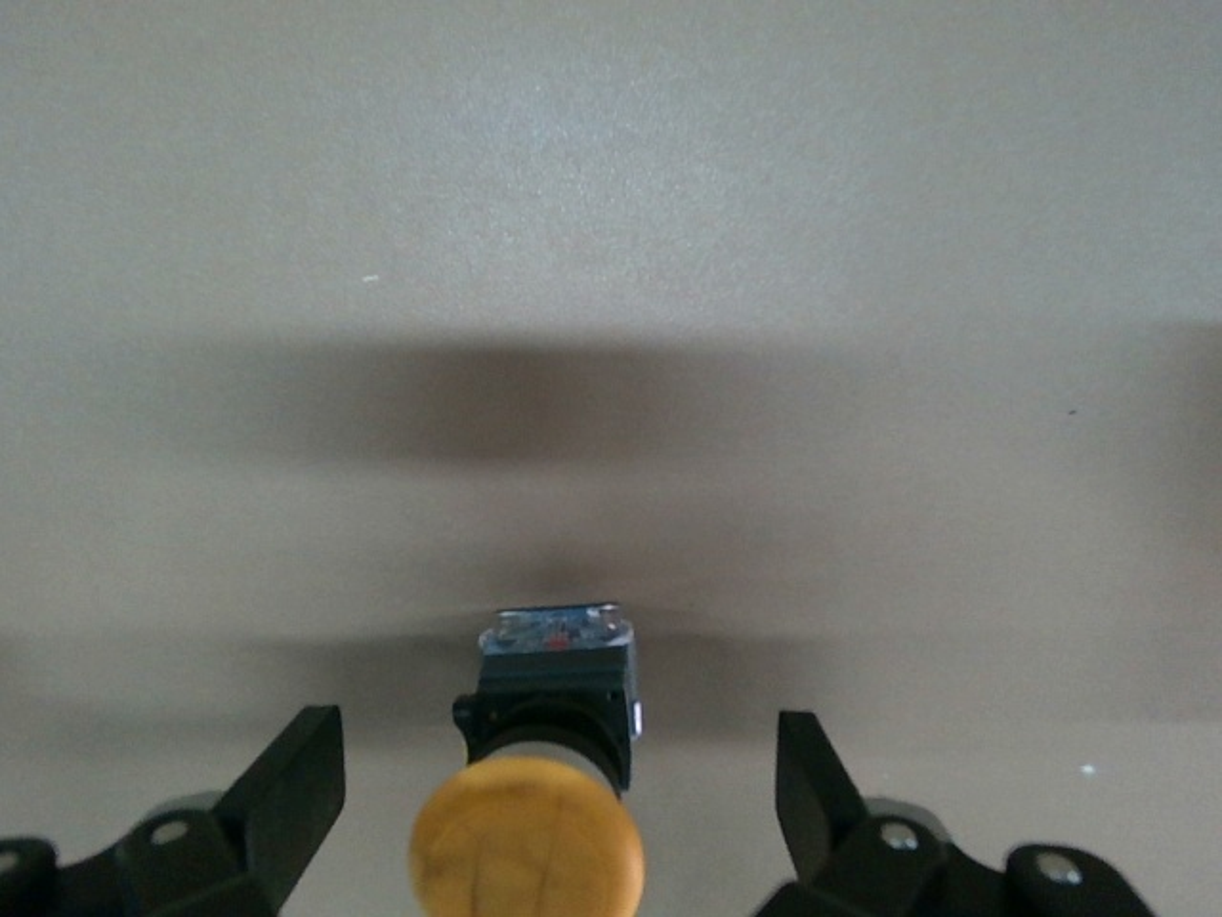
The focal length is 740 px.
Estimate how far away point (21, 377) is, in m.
0.172
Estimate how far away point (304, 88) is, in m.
0.163
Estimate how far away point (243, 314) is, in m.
0.172
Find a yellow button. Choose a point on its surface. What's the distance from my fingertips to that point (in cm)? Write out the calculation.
Where the fingertips would meet: pixel (567, 730), depth: about 16.4 cm
Yellow button: pixel (520, 835), depth: about 11.6 cm
Ahead = object depth - fingertip depth = 11.6 - 16.4 = -4.8 cm
Right of the fingertips: about -0.4 cm
Down from the fingertips: about -0.1 cm
Straight-line distance = sqrt(ahead^2 + right^2 + down^2) = sqrt((-4.8)^2 + (-0.4)^2 + (-0.1)^2) = 4.8 cm
